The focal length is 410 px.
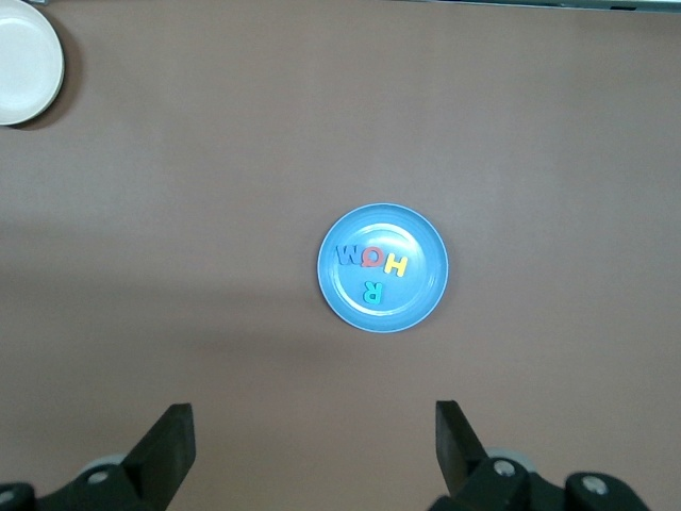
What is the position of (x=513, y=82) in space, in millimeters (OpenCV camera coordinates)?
(260, -266, 622)

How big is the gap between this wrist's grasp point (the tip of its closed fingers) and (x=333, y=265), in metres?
0.48

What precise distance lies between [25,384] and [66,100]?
0.48 m

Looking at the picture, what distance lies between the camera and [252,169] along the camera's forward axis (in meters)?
0.65

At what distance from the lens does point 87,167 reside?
2.195 ft

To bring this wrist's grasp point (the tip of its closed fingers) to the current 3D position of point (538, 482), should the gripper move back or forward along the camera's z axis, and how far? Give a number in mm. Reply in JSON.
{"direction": "back", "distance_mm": 60}

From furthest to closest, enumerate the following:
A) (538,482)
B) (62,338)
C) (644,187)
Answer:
1. (62,338)
2. (644,187)
3. (538,482)

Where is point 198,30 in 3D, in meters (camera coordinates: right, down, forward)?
(-0.230, -0.361, 0.649)

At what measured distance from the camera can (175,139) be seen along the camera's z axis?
65.8cm

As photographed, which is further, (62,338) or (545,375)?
(62,338)

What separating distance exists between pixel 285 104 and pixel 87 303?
0.46m

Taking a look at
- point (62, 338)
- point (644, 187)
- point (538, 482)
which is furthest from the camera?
point (62, 338)

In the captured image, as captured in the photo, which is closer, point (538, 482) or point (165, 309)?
point (538, 482)

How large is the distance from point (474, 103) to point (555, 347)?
396mm

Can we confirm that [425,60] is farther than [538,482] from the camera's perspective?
Yes

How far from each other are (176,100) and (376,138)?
0.33 meters

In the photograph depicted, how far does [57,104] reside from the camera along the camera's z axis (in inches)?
26.30

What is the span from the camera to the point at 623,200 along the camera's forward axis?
618 mm

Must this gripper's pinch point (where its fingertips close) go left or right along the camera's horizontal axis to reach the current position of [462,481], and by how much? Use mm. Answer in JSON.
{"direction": "right", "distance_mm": 44}

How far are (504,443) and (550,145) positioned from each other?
1.536 feet

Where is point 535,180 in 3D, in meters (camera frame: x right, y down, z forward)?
(0.294, -0.117, 0.626)

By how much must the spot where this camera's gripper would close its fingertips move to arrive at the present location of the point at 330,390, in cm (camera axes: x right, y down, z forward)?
(-0.9, 15.3, 49.6)

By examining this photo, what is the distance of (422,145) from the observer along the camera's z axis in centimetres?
63.5

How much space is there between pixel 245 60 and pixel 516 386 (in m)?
0.67

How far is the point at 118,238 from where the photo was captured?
671 mm

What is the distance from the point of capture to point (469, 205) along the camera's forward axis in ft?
2.08

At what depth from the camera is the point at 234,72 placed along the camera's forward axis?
64.8cm
